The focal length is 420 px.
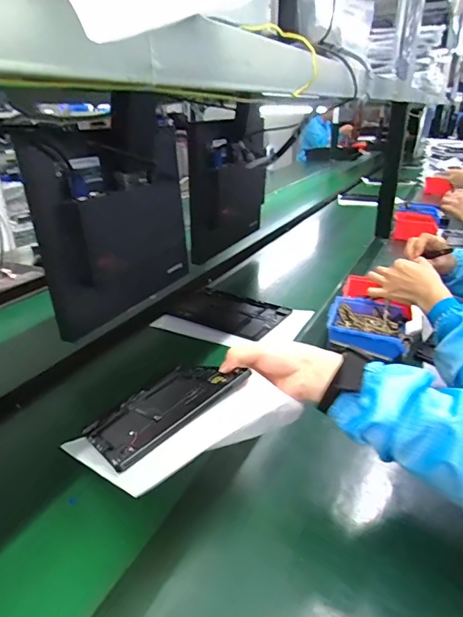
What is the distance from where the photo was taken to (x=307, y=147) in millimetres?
2401

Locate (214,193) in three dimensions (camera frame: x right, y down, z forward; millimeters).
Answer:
(-40, -276, 1011)

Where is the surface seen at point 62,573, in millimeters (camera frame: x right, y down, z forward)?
(-181, 284, 449)

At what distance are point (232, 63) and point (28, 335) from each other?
76.5cm

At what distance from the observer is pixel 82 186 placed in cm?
67.0

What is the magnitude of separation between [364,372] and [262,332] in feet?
1.334

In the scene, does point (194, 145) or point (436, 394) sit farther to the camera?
point (194, 145)

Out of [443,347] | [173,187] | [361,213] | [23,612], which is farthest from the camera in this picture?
[361,213]

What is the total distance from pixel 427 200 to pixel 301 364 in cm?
126.2

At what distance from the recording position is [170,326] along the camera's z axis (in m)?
0.871

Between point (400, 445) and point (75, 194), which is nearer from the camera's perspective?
point (400, 445)

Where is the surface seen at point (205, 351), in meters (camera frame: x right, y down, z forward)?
(-0.049, 0.081, 0.802)

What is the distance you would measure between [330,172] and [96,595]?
214.8 cm

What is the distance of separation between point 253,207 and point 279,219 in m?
0.764

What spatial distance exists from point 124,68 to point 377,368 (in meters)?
0.335

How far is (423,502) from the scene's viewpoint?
46.8 cm

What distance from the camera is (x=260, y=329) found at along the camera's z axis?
828 millimetres

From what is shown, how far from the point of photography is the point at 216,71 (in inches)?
15.17

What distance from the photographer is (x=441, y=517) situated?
458mm

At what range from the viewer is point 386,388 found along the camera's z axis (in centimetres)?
38.7

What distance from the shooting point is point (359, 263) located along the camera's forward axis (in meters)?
1.112

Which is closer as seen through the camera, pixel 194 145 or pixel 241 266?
pixel 194 145

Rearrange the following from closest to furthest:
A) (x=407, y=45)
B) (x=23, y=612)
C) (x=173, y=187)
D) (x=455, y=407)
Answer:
1. (x=455, y=407)
2. (x=23, y=612)
3. (x=173, y=187)
4. (x=407, y=45)
